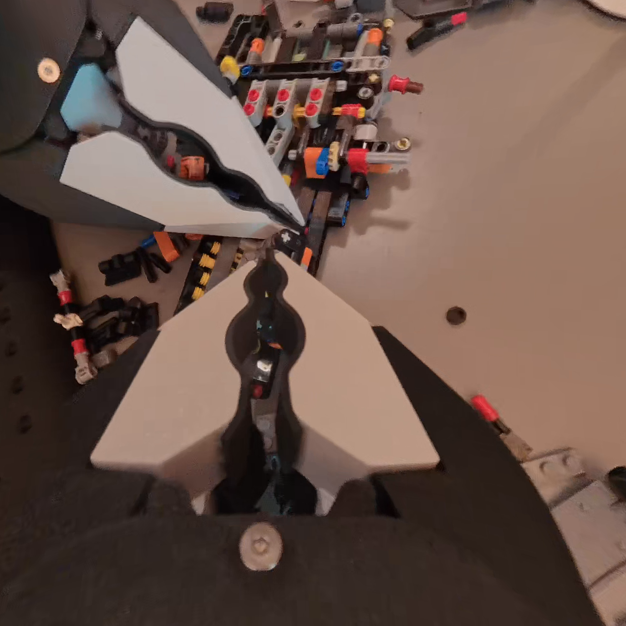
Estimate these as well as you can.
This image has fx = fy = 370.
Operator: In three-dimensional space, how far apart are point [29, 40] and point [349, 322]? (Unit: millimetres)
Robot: Looks like 132mm.
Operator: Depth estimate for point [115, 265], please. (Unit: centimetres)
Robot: Its depth is about 19.9cm.
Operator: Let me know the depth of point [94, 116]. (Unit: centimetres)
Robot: The camera is 13.3cm from point [94, 116].
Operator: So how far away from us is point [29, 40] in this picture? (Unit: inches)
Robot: The camera is 3.9in from point [29, 40].
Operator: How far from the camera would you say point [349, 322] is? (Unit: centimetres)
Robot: 9.9cm.
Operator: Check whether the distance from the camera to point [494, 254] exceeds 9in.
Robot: No.
